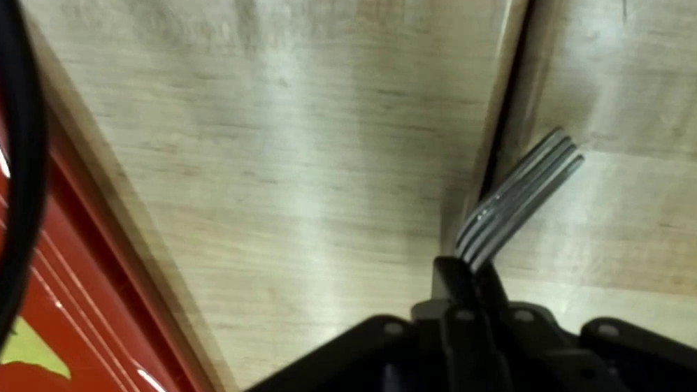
Input: Would the red tray at (96, 390) get closer to the centre if the camera's view shifted right?
Output: No.
Input: Reading the photo right to left like a line of Arabic text, do you come to the red tray at (96, 390) after or before the photo's centre?
Output: After.
